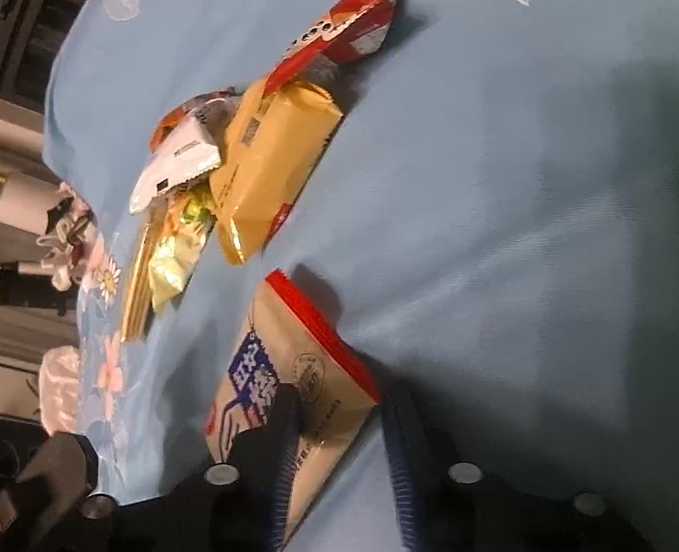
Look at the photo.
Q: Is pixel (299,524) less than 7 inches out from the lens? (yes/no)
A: Yes.
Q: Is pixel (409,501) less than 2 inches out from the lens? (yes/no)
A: No.
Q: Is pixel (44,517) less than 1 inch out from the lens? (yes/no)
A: No.
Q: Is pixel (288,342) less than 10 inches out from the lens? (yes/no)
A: Yes.
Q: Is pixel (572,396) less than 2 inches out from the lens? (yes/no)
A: No.
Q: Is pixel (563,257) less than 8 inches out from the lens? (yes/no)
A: Yes.
